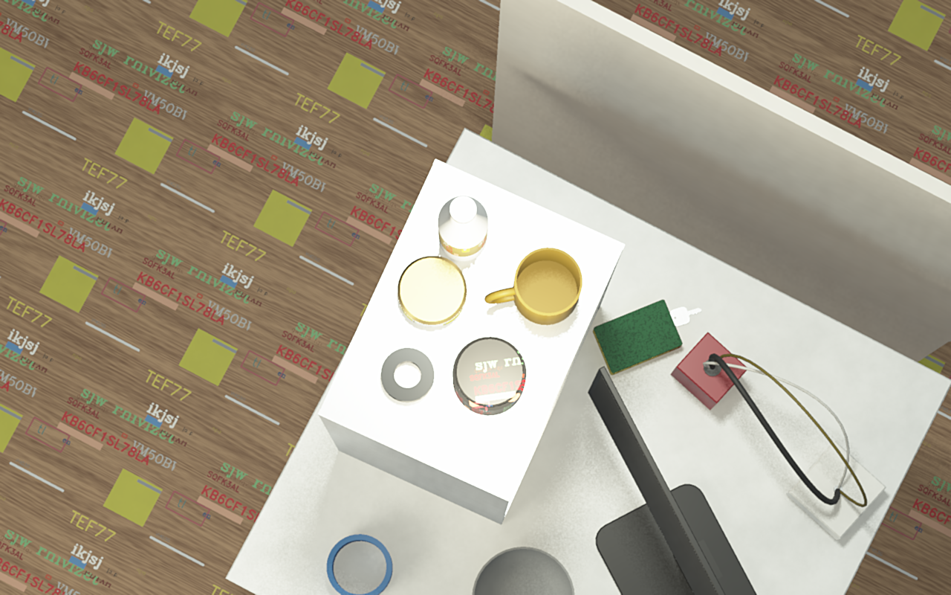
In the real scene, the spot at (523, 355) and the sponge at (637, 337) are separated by 0.64 metres, point to point.
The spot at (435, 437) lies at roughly 3.75 metres from the camera.
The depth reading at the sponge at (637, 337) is 4.39 metres.
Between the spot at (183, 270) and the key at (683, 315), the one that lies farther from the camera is the spot at (183, 270).
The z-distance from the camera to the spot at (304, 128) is 5.30 metres.
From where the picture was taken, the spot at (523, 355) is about 3.77 metres away.
